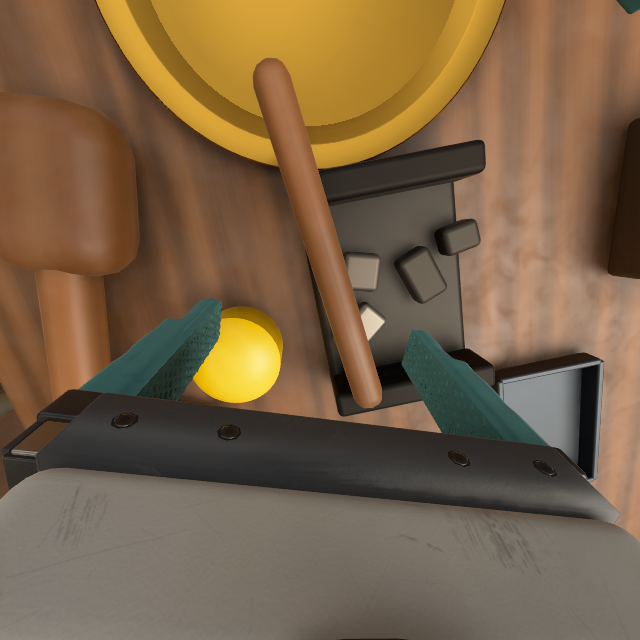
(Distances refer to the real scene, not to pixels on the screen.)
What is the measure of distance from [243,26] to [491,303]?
36.9 centimetres

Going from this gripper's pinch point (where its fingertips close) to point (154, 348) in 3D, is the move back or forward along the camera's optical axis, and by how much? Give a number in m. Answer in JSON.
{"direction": "back", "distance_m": 0.073}

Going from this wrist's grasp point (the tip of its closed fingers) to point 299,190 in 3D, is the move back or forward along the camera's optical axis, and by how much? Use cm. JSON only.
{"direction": "forward", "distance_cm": 4.1}

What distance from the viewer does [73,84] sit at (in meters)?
0.284

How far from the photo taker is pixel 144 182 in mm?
308

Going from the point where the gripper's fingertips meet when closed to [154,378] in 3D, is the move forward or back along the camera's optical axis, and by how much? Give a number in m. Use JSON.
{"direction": "back", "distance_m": 0.086}

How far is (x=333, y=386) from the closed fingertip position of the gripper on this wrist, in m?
0.157

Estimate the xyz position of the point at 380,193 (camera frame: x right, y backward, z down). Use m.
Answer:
(0.051, -0.267, -0.107)

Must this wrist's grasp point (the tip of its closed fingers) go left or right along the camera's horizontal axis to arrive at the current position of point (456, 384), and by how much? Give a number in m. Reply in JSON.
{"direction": "right", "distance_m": 0.059}

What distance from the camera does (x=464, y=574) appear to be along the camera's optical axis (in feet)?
0.149

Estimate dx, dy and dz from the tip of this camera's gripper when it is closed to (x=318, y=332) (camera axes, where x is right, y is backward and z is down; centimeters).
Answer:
(0.1, -17.5, 0.6)

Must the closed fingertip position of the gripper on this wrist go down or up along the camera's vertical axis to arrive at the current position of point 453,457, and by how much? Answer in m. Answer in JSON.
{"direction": "down", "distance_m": 0.022}

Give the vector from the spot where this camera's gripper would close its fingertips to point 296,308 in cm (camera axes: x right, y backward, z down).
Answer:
(-2.4, -16.6, -2.1)

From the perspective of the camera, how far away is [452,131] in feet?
1.033

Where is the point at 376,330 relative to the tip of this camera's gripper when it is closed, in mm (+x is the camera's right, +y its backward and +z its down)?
(61, -141, 3)

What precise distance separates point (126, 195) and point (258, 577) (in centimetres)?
31.0

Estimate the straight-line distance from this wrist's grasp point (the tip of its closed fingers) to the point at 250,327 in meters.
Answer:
0.129

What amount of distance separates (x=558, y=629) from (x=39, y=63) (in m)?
0.454

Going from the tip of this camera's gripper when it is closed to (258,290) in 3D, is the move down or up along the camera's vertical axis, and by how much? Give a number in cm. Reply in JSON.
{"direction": "up", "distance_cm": 4.0}

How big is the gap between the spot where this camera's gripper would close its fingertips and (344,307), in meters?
0.071
